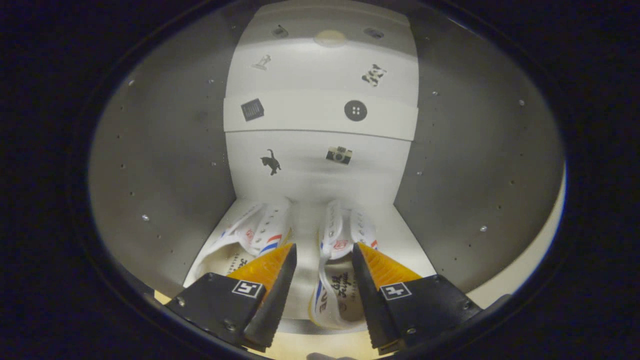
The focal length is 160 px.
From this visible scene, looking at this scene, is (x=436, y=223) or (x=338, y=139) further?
(x=338, y=139)

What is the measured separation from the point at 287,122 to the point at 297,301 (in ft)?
0.93

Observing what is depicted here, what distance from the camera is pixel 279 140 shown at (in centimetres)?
25.4

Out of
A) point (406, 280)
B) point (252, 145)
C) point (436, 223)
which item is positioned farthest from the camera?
point (252, 145)

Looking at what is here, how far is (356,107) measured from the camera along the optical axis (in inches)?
9.15

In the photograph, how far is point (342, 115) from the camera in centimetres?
23.9

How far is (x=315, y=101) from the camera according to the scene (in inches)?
8.90

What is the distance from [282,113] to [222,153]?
133mm

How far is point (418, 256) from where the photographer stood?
19.2cm

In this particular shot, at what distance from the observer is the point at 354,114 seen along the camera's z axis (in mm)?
238

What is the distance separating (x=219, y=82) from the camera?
16.8cm

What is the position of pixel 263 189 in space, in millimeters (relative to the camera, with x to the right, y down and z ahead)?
(-119, 16, 297)

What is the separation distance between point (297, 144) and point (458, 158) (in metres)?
0.25

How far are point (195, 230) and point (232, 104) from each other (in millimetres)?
241

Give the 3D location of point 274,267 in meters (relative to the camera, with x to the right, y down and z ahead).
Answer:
(-0.037, 0.073, 0.100)

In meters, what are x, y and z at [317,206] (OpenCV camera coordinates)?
(-0.014, 0.053, 0.310)

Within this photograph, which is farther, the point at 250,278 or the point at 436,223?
the point at 436,223

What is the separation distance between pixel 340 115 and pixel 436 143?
6.39 inches

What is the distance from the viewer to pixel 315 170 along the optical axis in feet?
0.93

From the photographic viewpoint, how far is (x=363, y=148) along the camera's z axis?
0.877 ft

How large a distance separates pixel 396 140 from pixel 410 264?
23.8 cm

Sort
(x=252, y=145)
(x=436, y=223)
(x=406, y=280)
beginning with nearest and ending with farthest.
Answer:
1. (x=406, y=280)
2. (x=436, y=223)
3. (x=252, y=145)
